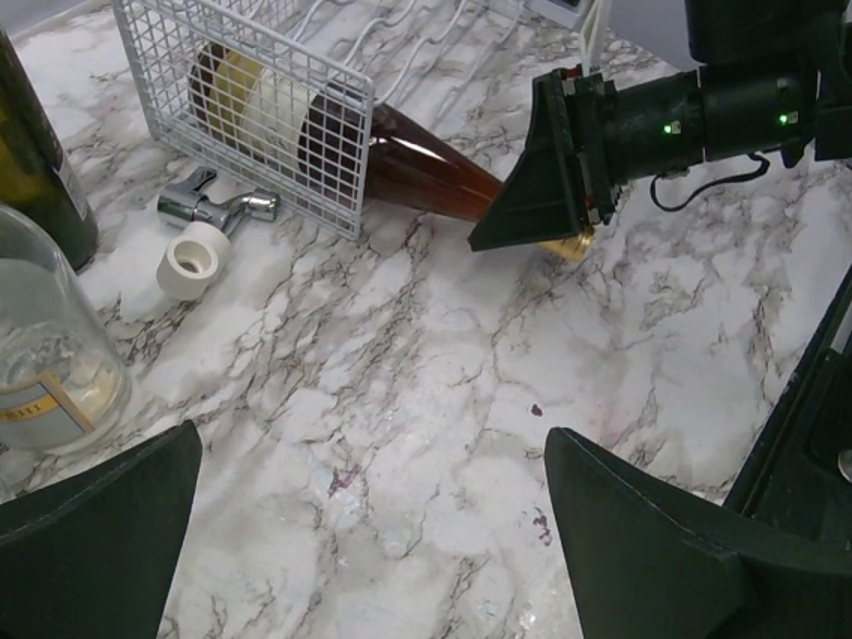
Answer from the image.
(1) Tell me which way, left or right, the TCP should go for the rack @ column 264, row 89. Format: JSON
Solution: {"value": "left"}
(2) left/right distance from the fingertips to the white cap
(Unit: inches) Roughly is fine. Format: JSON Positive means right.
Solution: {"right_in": -5}
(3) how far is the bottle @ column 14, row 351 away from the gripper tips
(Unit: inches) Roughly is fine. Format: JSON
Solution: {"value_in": 8}
